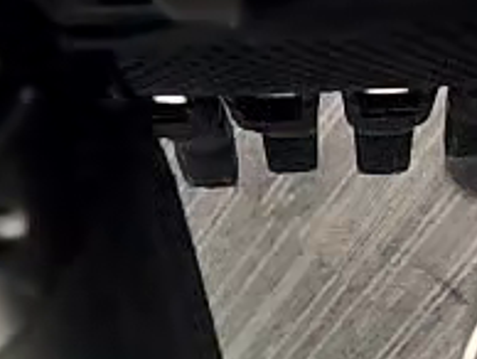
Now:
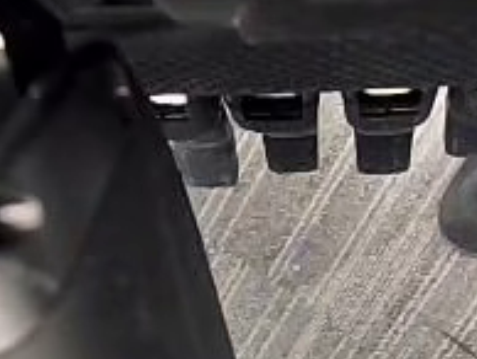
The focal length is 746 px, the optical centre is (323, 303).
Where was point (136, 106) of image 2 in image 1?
on the gripper
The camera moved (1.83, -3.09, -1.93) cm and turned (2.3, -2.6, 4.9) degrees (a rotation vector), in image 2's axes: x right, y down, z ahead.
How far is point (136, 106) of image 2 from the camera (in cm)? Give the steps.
Match in image 1: it moves with the camera, so can't triangulate
Depth ≈ 6.2 cm
